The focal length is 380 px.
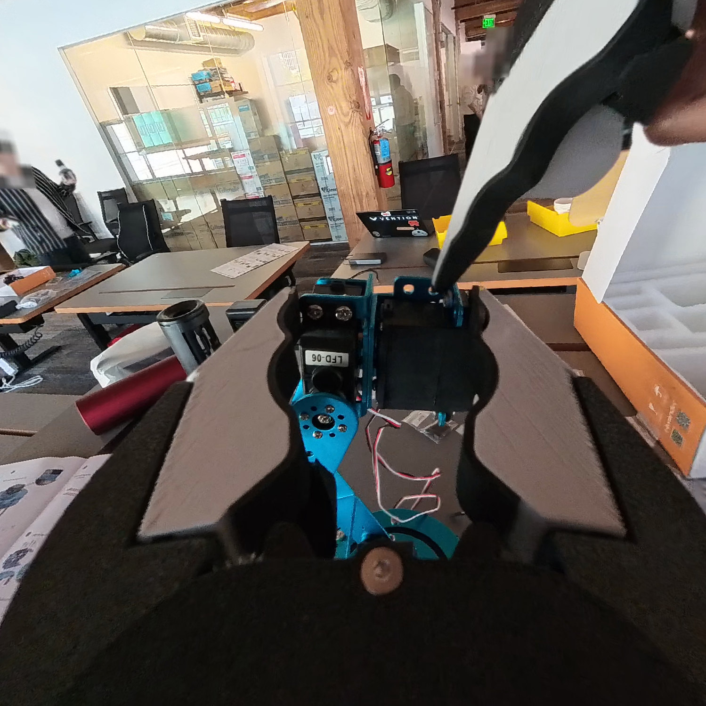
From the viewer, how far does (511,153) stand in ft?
0.323

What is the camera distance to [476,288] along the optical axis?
0.125 m

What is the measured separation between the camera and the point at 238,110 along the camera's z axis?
4.057 metres

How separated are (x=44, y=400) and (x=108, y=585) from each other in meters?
1.684

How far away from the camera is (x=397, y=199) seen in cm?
336.2

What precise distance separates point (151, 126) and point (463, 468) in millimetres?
5599

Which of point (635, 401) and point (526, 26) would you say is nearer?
point (526, 26)

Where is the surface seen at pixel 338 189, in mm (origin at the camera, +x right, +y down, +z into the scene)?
(-82, -1183, 2632)

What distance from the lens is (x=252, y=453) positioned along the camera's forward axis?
76 mm

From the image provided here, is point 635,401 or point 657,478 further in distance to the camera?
point 635,401

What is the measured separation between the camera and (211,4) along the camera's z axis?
3463mm

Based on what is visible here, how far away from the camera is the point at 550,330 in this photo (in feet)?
1.886

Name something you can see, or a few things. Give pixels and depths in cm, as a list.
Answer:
- orange box (640,387): 40.0 cm
- blue servo bracket assembly (393,343): 13.7 cm

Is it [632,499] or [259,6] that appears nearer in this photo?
[632,499]

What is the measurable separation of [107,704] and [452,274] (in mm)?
122

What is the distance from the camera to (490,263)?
1418 mm

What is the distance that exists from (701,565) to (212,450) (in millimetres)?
82

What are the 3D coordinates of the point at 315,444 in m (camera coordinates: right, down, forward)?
(-0.012, 0.033, 0.146)
